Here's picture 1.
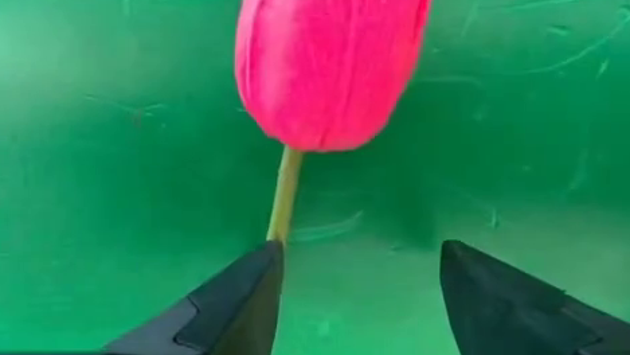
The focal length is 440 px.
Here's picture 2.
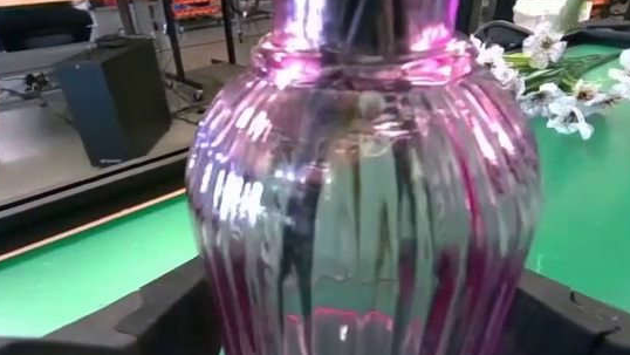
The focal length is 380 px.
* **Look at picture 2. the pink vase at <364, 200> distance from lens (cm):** 5.5
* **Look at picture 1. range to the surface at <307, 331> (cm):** 12.0
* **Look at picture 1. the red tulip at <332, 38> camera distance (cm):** 8.0
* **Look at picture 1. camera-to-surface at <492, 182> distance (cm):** 10.7
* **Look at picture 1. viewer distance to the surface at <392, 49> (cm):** 8.3
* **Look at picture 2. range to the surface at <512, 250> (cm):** 6.2
